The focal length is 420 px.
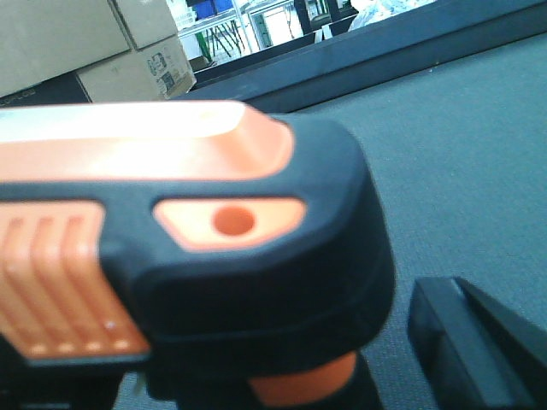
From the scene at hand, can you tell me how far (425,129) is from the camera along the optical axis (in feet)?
1.485

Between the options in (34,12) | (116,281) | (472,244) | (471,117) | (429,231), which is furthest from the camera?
(34,12)

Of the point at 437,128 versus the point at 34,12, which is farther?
the point at 34,12

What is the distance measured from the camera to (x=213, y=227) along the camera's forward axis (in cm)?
6.4

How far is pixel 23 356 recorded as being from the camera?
0.075m

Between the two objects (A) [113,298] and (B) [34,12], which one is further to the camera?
(B) [34,12]

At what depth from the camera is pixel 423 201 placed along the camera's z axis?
1.119ft

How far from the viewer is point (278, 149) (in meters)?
0.073

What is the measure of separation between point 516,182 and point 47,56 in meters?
0.693

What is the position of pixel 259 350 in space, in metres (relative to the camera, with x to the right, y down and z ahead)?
(-0.002, 0.025, 0.066)

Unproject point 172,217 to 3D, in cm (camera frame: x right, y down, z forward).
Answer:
(-1.5, 0.4, 6.3)

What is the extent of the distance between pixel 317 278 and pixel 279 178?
0.018m

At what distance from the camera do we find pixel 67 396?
0.084 m

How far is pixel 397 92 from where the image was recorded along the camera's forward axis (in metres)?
0.580

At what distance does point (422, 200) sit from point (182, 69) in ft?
2.234

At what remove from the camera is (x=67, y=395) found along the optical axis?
0.083 meters

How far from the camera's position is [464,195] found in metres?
0.329

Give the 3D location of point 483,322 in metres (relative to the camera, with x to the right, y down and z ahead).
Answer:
(0.046, 0.029, 0.095)

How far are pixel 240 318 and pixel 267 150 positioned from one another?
1.12 inches

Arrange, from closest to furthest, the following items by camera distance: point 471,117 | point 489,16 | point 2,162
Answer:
point 2,162 < point 471,117 < point 489,16

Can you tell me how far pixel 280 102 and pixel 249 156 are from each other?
61.1 centimetres

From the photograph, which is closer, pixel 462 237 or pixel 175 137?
pixel 175 137

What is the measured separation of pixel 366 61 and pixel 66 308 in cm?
61.7
